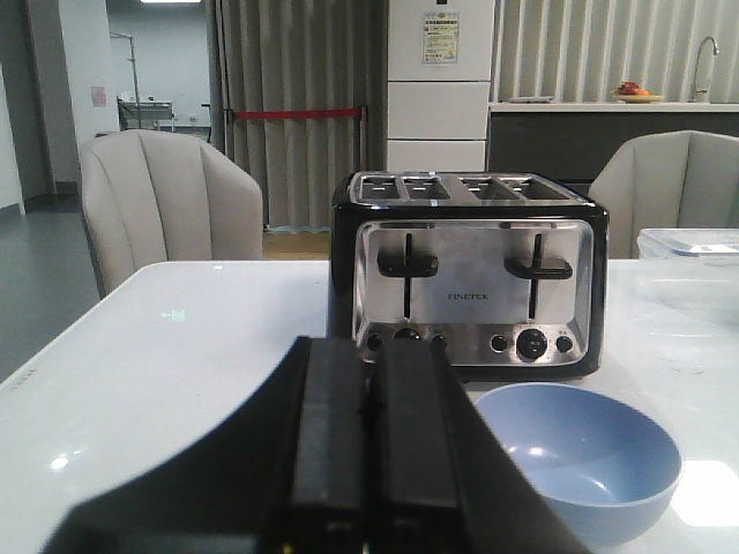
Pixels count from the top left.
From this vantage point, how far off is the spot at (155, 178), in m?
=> 1.543
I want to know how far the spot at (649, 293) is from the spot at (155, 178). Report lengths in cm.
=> 125.3
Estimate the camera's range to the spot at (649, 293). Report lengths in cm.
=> 79.9
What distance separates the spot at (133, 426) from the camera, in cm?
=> 48.0
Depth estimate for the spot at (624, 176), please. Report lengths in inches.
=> 66.3
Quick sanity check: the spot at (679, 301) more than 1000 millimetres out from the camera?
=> No
